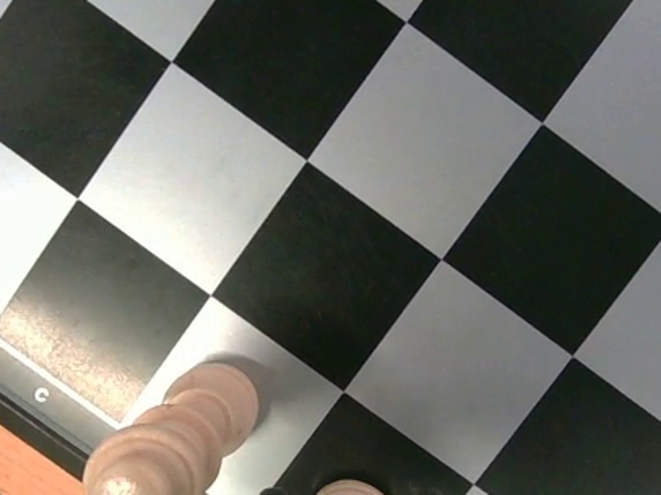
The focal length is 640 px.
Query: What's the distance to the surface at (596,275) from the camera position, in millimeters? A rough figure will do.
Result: Around 120 mm.
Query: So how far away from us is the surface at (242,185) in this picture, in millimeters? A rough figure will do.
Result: About 123 mm.
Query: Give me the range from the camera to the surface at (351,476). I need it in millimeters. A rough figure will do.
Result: Around 121 mm.
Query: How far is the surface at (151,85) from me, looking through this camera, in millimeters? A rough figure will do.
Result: I'd say 124 mm.
